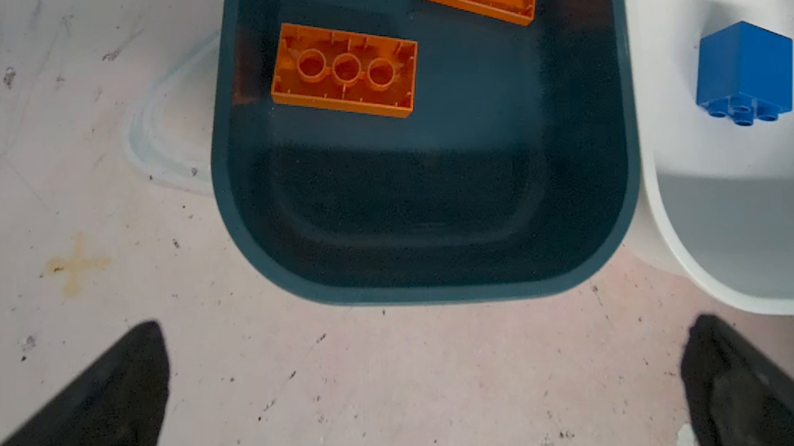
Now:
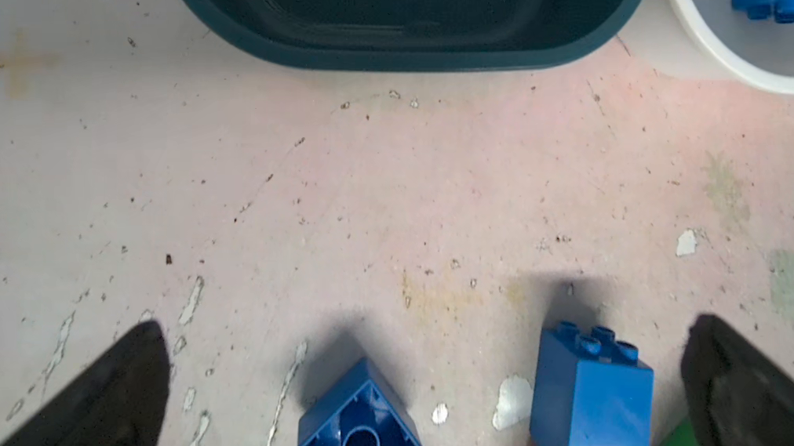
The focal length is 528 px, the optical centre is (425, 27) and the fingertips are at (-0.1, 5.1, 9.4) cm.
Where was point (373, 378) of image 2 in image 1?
out of view
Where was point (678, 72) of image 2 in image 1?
[668, 268]
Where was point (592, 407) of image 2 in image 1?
out of view
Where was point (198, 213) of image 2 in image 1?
[225, 412]
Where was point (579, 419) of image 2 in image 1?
out of view
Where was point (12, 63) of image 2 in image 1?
[69, 266]
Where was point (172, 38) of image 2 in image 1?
[211, 239]
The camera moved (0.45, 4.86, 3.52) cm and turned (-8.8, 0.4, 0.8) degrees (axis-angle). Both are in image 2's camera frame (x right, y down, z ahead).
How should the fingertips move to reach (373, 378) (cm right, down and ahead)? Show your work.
In image 1: out of view, so can't triangulate
Estimated depth: about 19.3 cm
Right of the camera: about -1.9 cm
Down from the camera: about 11.9 cm
From the fingertips = (right, down, depth) - fingertips = (-1.9, 11.9, 19.3) - (-0.1, 5.1, 9.4) = (-1.8, 6.8, 9.9) cm
Between the fingers? no
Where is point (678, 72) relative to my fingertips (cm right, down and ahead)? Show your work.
In image 1: (668, 268)
Lens distortion: small, but non-square pixels can throw off triangulation
Estimated depth: about 23.3 cm
Right of the camera: about 11.2 cm
Down from the camera: about 1.8 cm
From the fingertips = (right, down, depth) - fingertips = (11.2, 1.8, 23.3) - (-0.1, 5.1, 9.4) = (11.3, -3.3, 13.9) cm
Between the fingers? no
